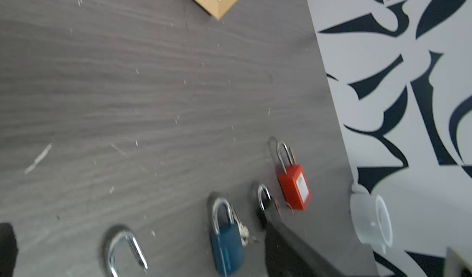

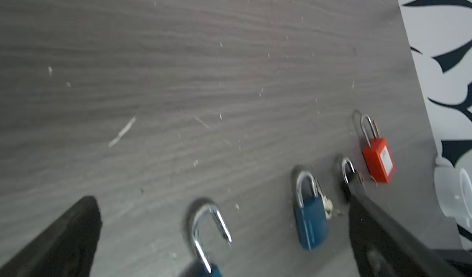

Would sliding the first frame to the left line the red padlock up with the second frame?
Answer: no
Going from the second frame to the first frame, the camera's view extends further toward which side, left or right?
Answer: right
